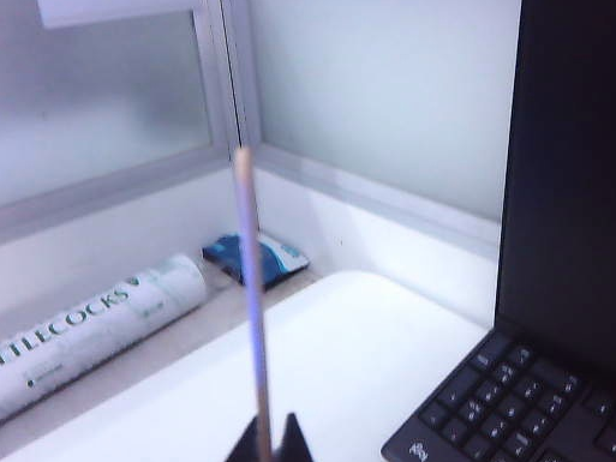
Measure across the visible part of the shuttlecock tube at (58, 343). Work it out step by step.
Actual span ≈ 6.3 cm
Endpoints: (46, 322), (79, 376)
Span in the image = √((79 − 46)² + (376 − 322)²) = 63 px
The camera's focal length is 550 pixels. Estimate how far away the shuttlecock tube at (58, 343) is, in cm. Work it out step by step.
Depth = focal length × actual span ÷ span in the image = 550 × 6.3 ÷ 63 = 55.0 cm
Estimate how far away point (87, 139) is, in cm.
63.8
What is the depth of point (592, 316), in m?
0.337
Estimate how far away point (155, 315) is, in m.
0.600
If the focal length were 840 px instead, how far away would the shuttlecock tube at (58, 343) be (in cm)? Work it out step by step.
Depth = focal length × actual span ÷ span in the image = 840 × 6.3 ÷ 63 = 84.0 cm
